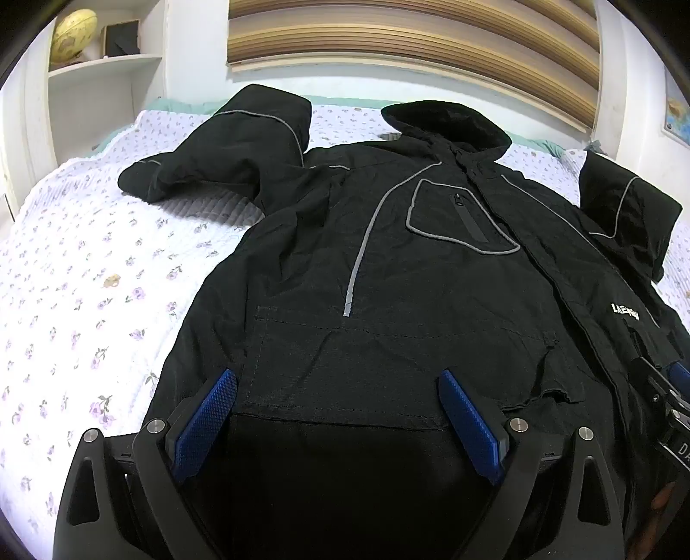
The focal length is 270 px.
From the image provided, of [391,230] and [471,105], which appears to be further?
[471,105]

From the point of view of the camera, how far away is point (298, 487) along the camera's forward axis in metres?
0.083

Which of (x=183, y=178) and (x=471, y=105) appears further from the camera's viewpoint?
(x=471, y=105)

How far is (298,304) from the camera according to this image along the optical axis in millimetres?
155

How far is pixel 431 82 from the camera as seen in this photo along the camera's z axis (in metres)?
0.649

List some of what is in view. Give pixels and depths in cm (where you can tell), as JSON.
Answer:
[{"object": "white floral quilt", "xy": [86, 280]}, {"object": "large black hooded jacket", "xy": [410, 267], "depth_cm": 18.6}, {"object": "globe", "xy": [73, 34]}]

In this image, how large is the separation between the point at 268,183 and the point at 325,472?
21.4 centimetres

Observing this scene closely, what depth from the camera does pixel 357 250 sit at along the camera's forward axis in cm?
19.3

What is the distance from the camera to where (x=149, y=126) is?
58.5 centimetres

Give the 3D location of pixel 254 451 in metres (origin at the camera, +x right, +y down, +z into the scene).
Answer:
(-0.036, 0.066, 0.092)

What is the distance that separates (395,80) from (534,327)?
886mm

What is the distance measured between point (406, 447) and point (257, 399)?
69mm

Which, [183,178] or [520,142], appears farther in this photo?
[520,142]

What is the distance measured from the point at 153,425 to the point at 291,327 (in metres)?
0.091

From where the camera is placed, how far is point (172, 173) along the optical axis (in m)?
0.214

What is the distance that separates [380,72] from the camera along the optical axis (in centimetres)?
64.7

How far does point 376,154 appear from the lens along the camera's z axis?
0.326 metres

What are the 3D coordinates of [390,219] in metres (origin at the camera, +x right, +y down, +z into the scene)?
(0.043, -0.063, 0.223)
